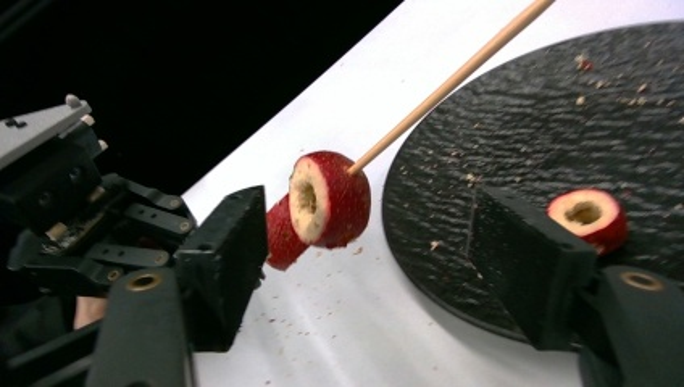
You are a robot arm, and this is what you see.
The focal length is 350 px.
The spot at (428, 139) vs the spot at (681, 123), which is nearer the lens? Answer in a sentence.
From the camera's viewpoint, the closer of the spot at (428, 139) and the spot at (681, 123) is the spot at (681, 123).
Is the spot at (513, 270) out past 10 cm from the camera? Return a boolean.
False
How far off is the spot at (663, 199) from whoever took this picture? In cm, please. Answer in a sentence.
The camera sees the spot at (663, 199) at a depth of 15.1 cm.
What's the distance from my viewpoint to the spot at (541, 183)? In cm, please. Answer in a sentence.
From the lens, the spot at (541, 183) is about 19.1 cm away.
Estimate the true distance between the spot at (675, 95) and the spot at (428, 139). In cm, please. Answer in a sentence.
The Euclidean distance from the spot at (675, 95) to the spot at (428, 139) measures 13.2 cm.
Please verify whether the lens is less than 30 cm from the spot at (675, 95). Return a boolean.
True
